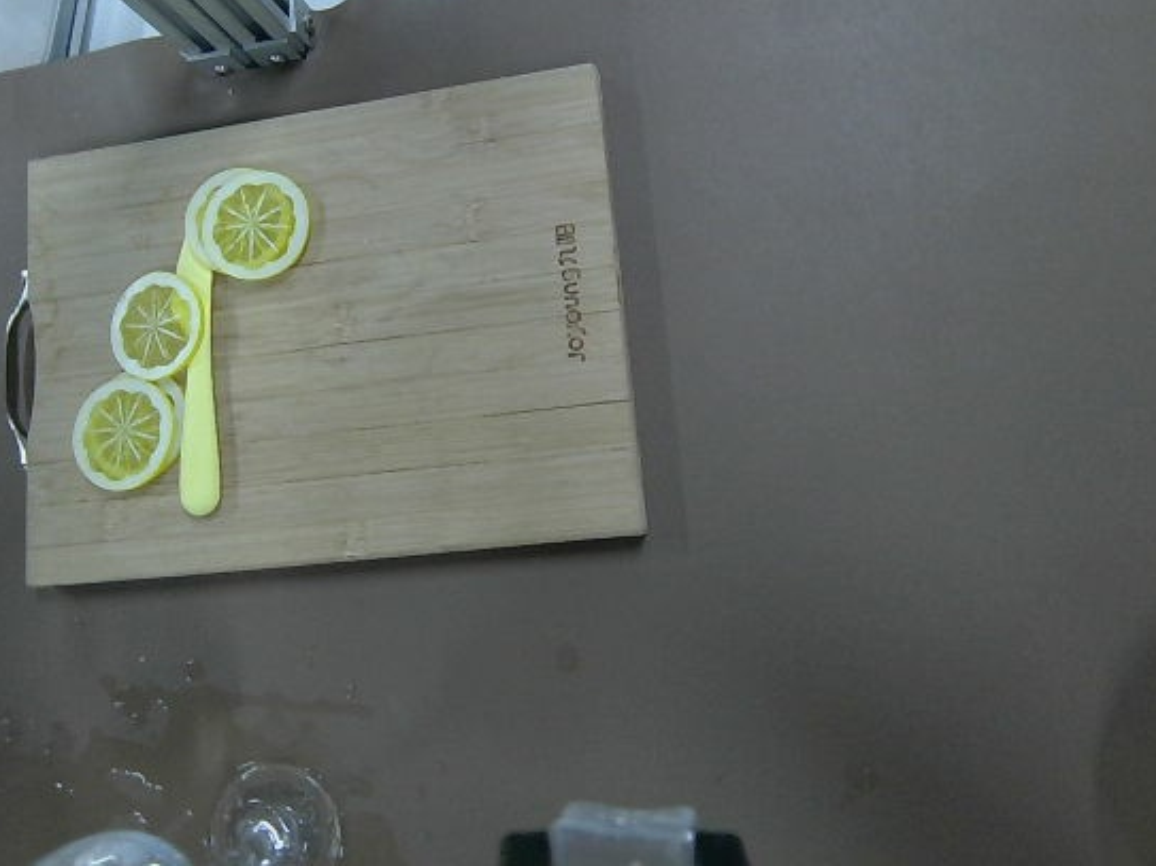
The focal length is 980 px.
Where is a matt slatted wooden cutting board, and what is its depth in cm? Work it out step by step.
Pixel: (422, 386)
Endpoints: (36, 351), (619, 300)
Size in pixels = sqrt((619 - 36)^2 + (351 - 300)^2) = 585 px
Physical size ≈ 32.2 cm
Depth = focal length * physical size / size in pixels = 980 * 32.2 / 585 = 53.9 cm
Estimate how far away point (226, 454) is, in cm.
51.0
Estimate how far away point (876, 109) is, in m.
0.488
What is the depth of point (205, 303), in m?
0.518
